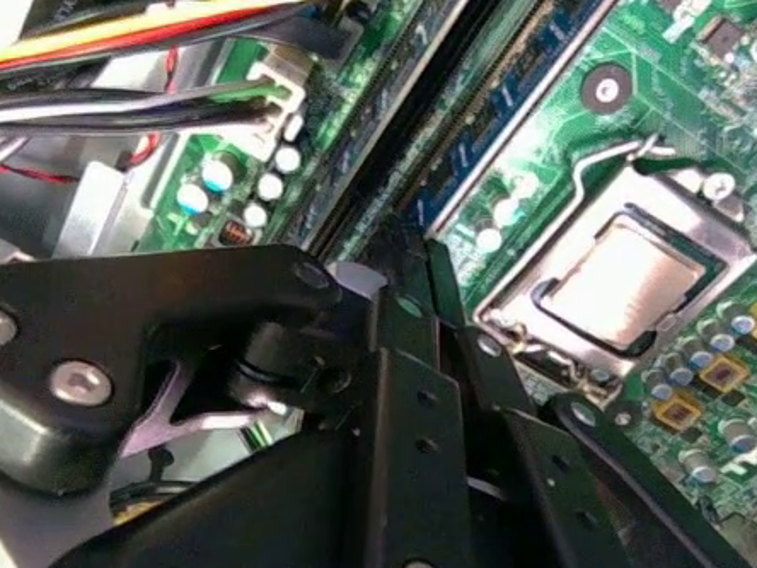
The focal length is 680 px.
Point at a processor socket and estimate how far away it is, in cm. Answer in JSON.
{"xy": [612, 284], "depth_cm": 18.2}
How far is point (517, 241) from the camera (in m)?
0.18
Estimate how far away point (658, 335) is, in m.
0.19
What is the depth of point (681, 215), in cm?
17.0
